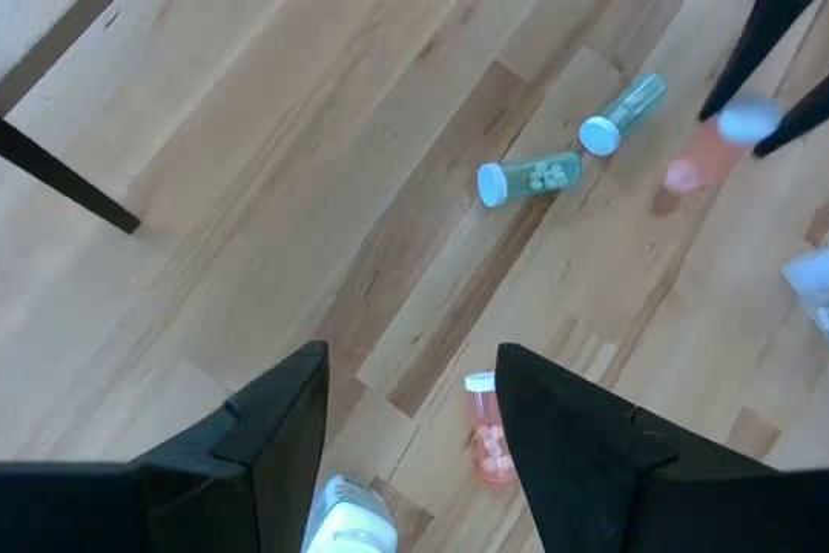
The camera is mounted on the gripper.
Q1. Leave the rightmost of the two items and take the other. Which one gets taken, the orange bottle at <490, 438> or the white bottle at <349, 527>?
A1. the white bottle

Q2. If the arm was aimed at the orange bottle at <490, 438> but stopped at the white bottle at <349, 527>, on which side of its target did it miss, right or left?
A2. left

